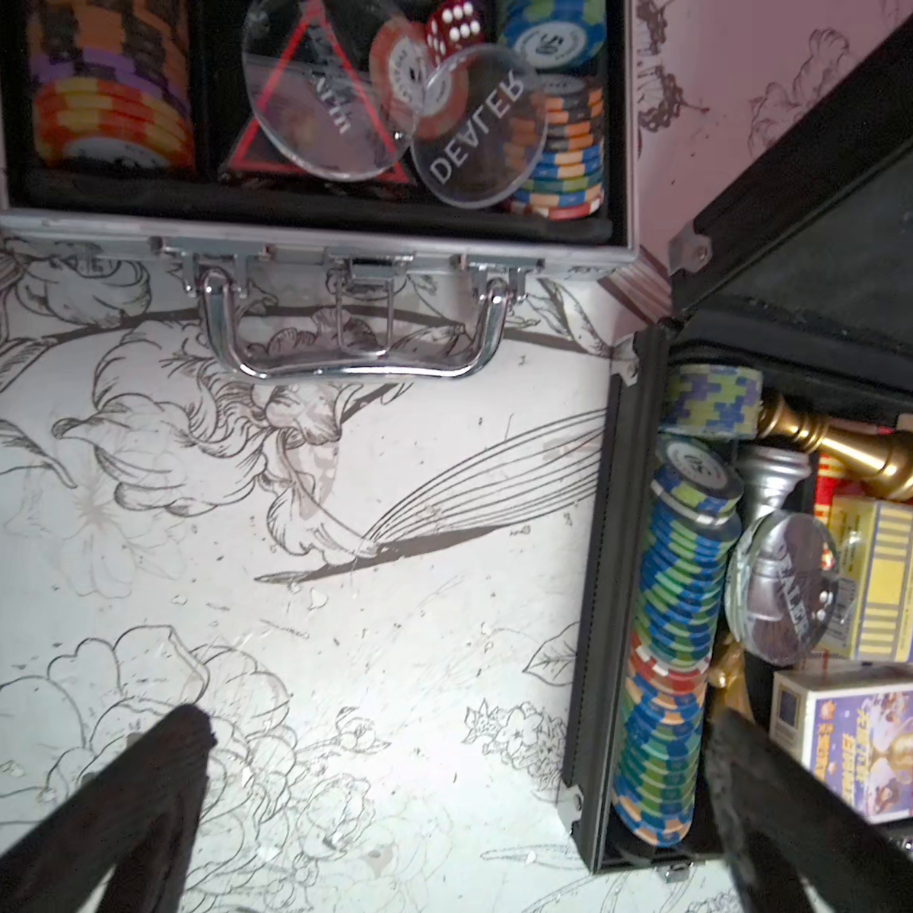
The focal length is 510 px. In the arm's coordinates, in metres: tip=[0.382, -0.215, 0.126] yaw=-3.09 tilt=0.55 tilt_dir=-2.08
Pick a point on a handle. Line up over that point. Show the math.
Handle: at (497, 287)
Spot straight below the gripper: (371, 581)
Offset right in the picture ≈ 0.040 m
Offset up in the picture ≈ 0.103 m
Picture right, in the arm's axes = (cos(yaw), sin(yaw)) = (cos(-3.09), sin(-3.09)) = (-0.999, -0.052)
Picture up, in the arm's axes = (-sin(yaw), cos(yaw)) = (0.052, -0.999)
Move = offset right × picture right + offset up × picture up = 0.040 × (-0.999, -0.052) + 0.103 × (0.052, -0.999) = (-0.035, -0.105) m
New position = tip + move = (0.382, -0.215) + (-0.035, -0.105) = (0.347, -0.320) m
Distance to move = √((-0.035)² + (-0.105)²) = 0.111 m
Lined up before moving (within 0.02 m)? 0.111 ≥ 0.02, so no
